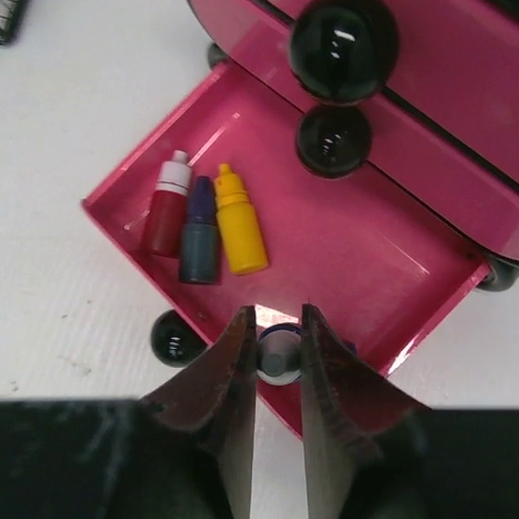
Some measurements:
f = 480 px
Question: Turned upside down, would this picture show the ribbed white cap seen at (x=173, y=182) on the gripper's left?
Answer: no

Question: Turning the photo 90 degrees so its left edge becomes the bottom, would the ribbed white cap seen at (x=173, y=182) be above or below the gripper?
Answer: below

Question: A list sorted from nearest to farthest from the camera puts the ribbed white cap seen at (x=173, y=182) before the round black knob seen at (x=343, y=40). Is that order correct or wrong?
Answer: wrong

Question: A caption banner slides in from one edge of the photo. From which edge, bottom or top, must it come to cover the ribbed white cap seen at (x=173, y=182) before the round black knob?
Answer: bottom

